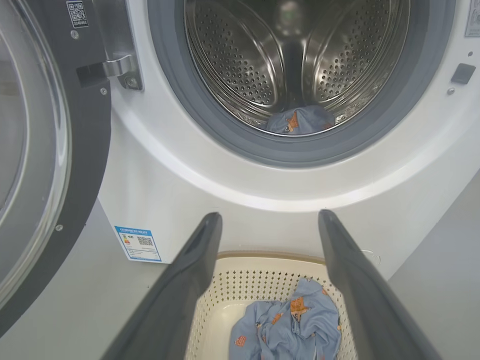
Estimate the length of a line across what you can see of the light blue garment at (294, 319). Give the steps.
Physical span: about 17.6 cm
Edge pixels: (240, 319), (338, 319)
Span in the image = 338 - 240 = 98 px
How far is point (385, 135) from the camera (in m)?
0.348
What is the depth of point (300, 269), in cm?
45.1
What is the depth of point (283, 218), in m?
0.425
